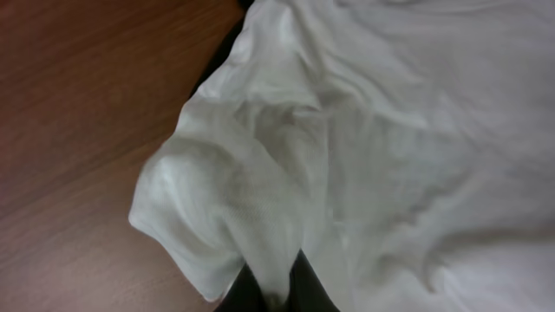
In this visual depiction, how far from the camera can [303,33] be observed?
244 mm

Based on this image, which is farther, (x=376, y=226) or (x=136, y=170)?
(x=136, y=170)

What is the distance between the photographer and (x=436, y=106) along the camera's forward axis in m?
0.232

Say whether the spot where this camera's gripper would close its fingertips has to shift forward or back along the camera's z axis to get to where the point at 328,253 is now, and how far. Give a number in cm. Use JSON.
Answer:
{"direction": "forward", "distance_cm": 11.9}

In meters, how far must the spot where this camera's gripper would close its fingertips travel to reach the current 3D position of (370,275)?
0.149

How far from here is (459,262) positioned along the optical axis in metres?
0.205

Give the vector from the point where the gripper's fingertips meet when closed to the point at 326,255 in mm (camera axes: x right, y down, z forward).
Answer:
(39, 42, 119)

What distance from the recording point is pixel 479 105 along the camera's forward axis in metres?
0.230

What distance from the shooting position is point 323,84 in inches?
9.52

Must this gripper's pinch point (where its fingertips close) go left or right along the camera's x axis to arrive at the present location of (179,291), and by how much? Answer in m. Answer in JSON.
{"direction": "left", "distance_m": 0.079}

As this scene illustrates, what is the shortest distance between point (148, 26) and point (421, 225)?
313mm

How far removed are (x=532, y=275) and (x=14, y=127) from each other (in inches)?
18.39

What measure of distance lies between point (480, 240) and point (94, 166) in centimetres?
33.2

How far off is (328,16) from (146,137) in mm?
199

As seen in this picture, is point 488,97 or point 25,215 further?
point 25,215

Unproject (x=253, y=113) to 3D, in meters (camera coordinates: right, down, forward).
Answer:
(-0.018, -0.036, 0.242)

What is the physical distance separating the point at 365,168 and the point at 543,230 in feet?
0.443

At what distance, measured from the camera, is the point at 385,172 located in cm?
22.8

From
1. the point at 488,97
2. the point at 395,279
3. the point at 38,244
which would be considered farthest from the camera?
the point at 38,244

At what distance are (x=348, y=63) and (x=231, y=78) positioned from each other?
0.103m

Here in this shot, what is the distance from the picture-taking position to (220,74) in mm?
252

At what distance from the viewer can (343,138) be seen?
23.1 centimetres

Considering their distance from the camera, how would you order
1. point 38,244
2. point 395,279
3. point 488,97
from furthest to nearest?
point 38,244 → point 488,97 → point 395,279

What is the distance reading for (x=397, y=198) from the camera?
8.80 inches

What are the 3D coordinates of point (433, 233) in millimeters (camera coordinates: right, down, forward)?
(121, 60, 214)

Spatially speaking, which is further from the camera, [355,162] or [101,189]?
[101,189]

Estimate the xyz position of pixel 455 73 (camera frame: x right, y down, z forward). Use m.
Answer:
(0.153, -0.069, 0.236)
